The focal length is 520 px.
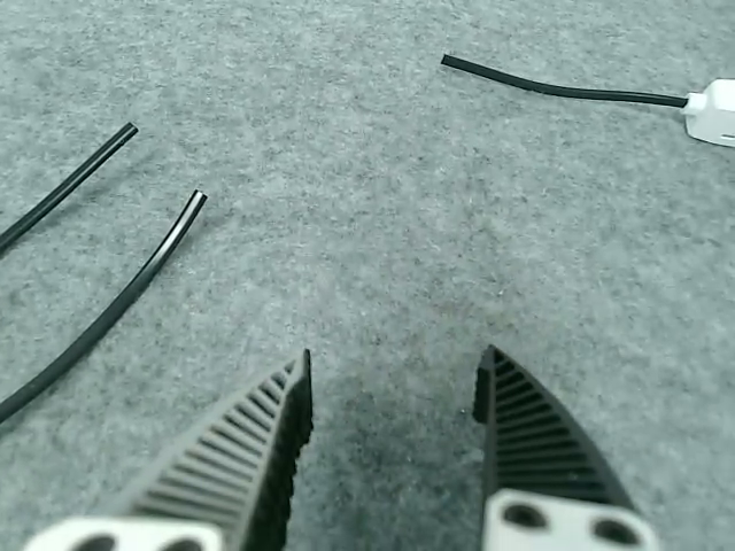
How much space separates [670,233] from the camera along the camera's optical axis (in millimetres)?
200

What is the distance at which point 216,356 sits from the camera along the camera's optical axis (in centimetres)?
15.4

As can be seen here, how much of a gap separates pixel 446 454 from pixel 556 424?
60mm

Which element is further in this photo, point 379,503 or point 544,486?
point 379,503

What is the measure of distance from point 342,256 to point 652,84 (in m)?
0.17

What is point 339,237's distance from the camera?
0.18 metres

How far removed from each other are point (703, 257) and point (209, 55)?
207 mm

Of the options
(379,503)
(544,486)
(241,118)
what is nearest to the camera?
(544,486)

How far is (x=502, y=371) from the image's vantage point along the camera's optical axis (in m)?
0.12

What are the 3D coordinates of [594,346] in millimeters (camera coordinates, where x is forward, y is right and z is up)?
(176, 81, -25)

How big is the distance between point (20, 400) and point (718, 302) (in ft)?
0.75

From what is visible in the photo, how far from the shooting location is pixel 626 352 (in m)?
0.18

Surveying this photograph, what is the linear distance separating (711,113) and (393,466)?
0.20 metres

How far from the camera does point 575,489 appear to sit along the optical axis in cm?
8.2

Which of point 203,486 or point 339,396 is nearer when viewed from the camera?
point 203,486

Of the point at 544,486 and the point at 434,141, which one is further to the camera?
the point at 434,141

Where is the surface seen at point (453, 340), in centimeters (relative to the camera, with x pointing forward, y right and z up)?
(16.8, 3.2, -2.2)

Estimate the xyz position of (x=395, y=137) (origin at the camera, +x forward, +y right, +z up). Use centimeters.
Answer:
(20.3, 1.6, 5.3)

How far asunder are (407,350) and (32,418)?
0.11 meters

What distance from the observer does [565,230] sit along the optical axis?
19.4 centimetres

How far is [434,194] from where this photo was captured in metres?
0.19

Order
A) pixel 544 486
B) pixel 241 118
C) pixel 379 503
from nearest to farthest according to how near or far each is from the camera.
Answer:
pixel 544 486 → pixel 379 503 → pixel 241 118

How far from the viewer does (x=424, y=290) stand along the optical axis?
17.4 cm
